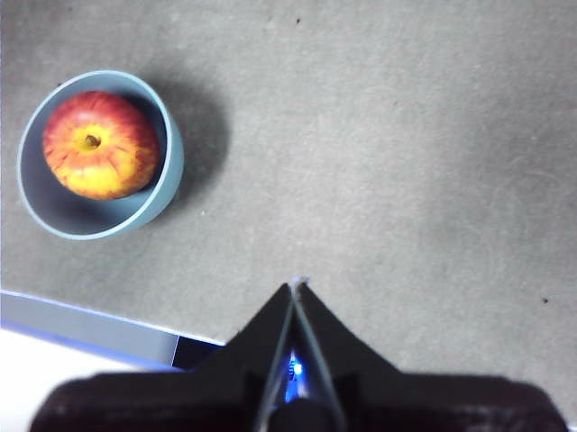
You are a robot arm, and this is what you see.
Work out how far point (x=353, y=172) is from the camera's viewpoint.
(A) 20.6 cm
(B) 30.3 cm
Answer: (B)
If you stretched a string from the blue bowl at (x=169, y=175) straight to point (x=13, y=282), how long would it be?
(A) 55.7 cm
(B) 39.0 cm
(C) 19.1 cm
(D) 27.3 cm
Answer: (C)
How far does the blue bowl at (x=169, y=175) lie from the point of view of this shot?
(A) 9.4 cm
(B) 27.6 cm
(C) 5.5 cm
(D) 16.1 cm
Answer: (B)
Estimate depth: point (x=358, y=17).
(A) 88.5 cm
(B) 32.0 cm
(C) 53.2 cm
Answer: (B)
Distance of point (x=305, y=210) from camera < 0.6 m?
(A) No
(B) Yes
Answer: (B)
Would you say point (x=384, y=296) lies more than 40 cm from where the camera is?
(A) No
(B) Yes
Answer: (A)
